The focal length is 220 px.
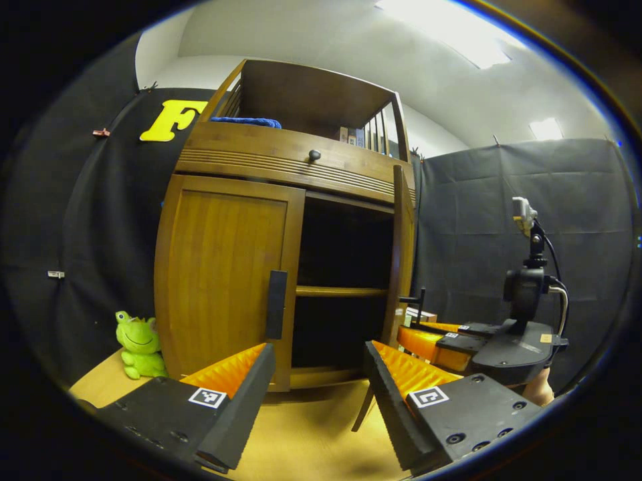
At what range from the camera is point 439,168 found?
48.55 inches

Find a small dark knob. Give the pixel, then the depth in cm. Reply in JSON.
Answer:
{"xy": [313, 155], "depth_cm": 41.4}

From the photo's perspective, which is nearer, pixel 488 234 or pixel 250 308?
pixel 250 308

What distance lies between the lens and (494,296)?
827 mm

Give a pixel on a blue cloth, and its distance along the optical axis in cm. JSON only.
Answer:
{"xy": [245, 120], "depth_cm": 43.2}

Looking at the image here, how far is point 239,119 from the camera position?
428 mm

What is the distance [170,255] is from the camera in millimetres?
324

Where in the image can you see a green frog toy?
(138, 345)

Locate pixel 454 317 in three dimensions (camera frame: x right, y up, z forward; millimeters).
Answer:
(781, -506, 997)

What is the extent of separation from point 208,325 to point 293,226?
0.917ft

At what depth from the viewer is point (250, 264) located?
1.246 feet

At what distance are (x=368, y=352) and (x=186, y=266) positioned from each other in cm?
35.2

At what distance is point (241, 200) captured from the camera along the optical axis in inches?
15.05

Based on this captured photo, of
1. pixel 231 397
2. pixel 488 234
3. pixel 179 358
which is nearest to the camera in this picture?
pixel 231 397

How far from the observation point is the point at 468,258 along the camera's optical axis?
3.325 ft

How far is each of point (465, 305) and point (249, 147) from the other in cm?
129.5

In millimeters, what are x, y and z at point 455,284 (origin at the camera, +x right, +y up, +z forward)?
(788, -290, 1047)

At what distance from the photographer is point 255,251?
1.262ft

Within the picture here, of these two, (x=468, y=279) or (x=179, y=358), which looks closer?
(x=179, y=358)

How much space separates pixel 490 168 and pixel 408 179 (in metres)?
0.947
